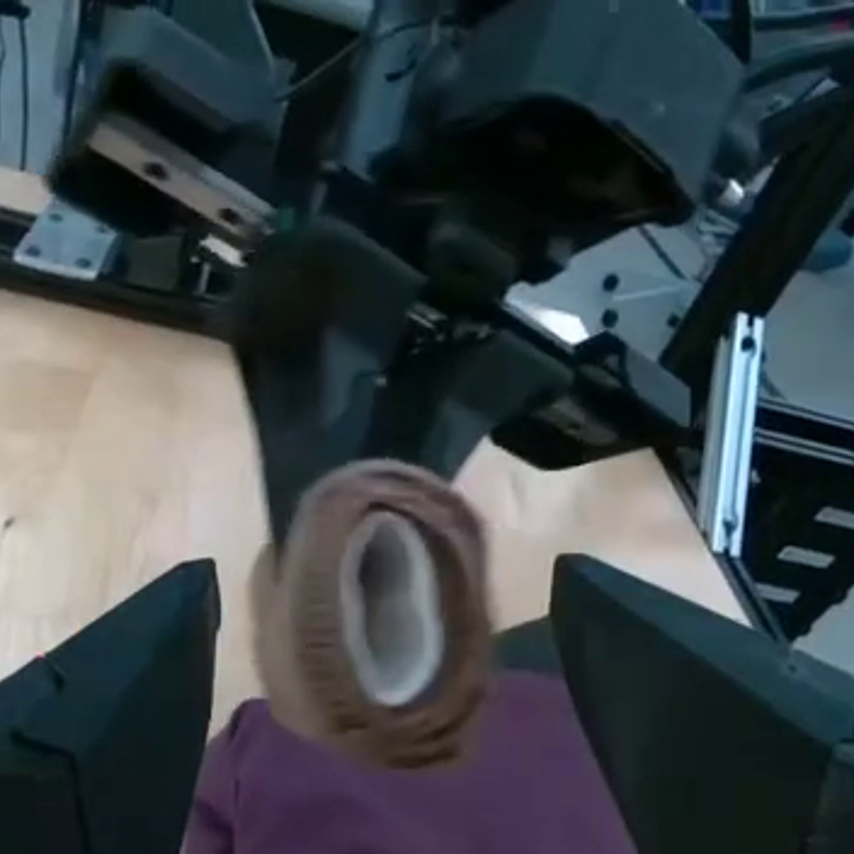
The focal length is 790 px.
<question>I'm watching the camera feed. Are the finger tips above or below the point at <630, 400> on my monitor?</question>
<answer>The finger tips appear below the point at <630, 400> in the image.</answer>
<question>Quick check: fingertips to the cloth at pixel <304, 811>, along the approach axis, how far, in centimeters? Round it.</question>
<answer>The cloth at pixel <304, 811> is 7 cm ahead.</answer>
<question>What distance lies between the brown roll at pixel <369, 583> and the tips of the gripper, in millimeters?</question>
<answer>Estimated at 3 mm.</answer>
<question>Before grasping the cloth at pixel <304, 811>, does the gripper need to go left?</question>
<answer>Yes</answer>
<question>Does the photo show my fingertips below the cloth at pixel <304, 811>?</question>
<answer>No.</answer>
